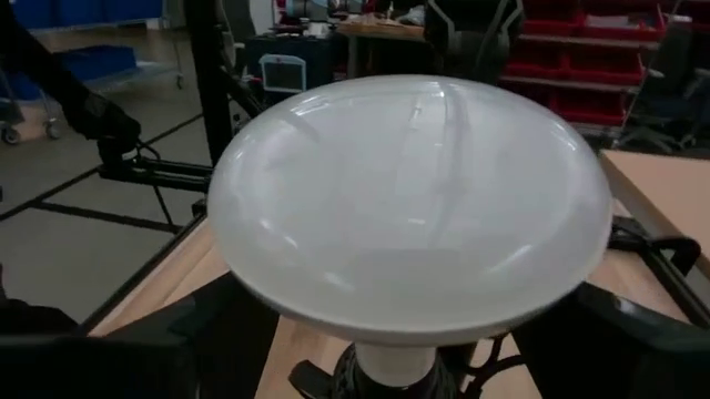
From where the picture was taken, point (x=203, y=282) is about 19.8 inches away.
Point (x=131, y=172) and point (x=292, y=278) differ in depth, and the closer of them is point (x=292, y=278).
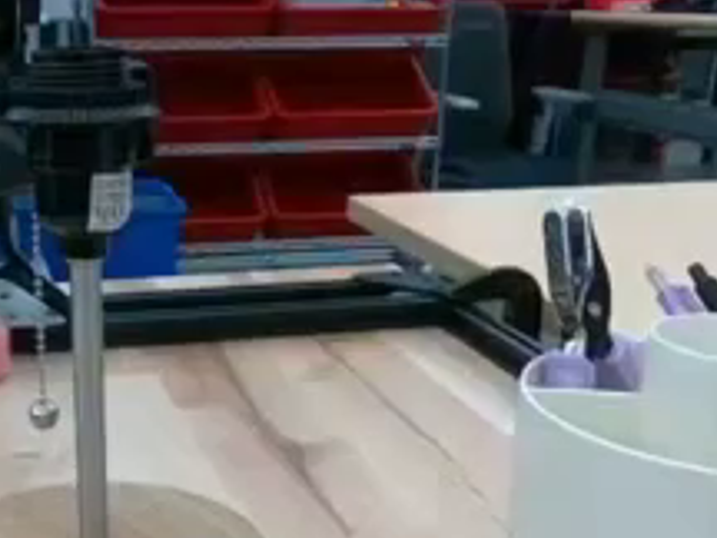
From where the picture was taken, point (x=665, y=449) is about 16.5 inches away.
Point (x=21, y=413) and point (x=280, y=330) differ in depth, and the closer of them is point (x=21, y=413).
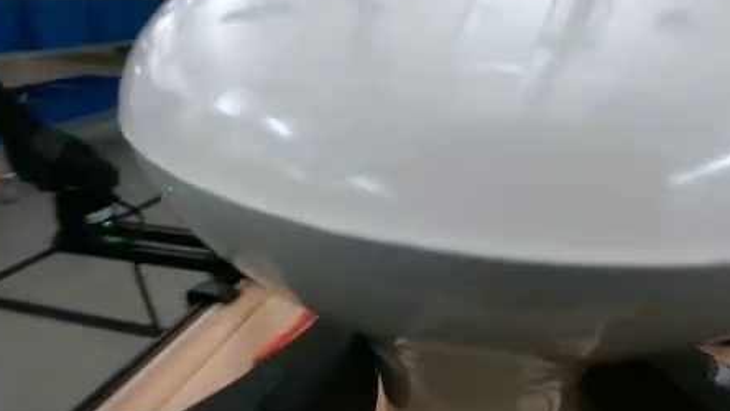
From where the picture was taken, point (x=270, y=130) is about 2.5 inches away.
Point (x=112, y=388) and point (x=15, y=133) differ in depth, and the closer of them is point (x=112, y=388).
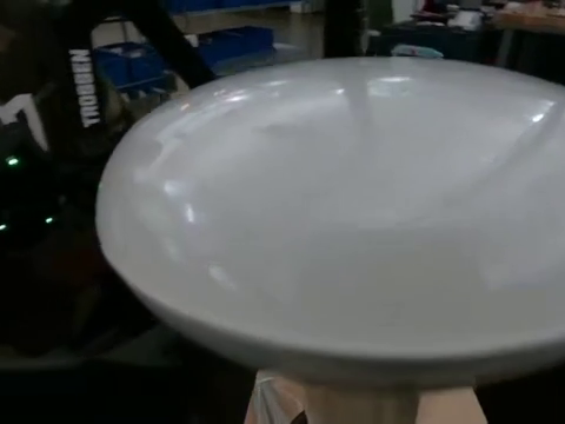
From where the picture was taken, point (x=227, y=292) is about 2.4 inches away.
